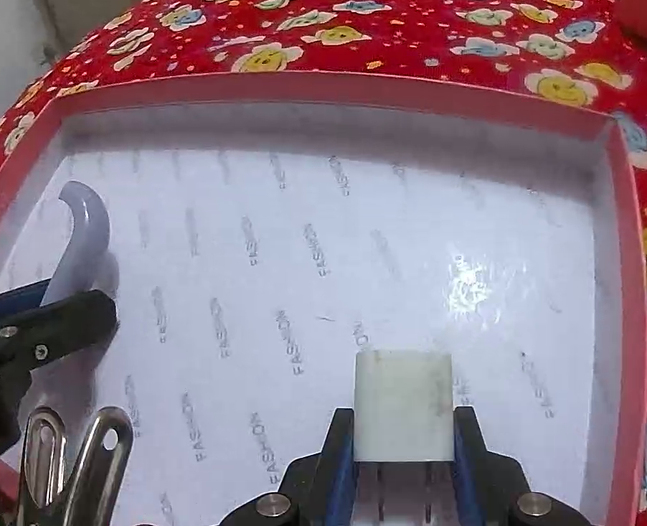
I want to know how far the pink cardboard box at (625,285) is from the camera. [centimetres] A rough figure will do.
11 centimetres
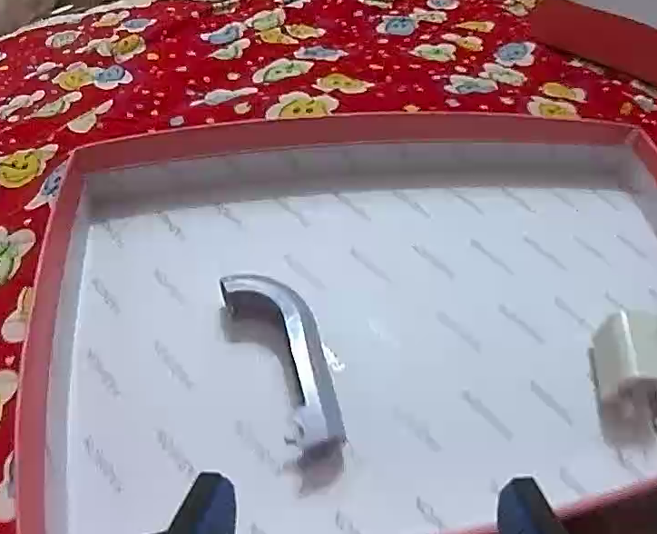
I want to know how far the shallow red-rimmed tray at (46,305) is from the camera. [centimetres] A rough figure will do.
18 centimetres
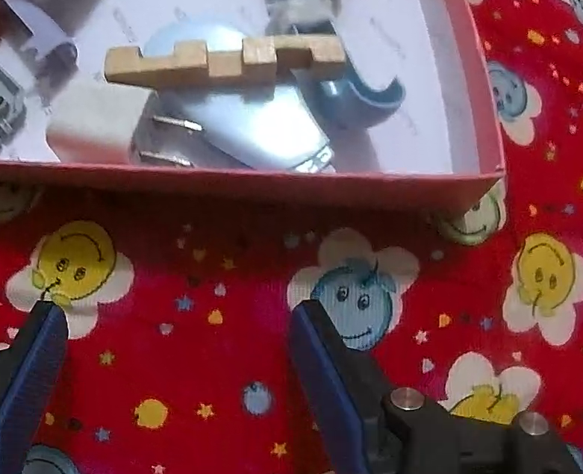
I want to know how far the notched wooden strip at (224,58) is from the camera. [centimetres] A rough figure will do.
14 centimetres
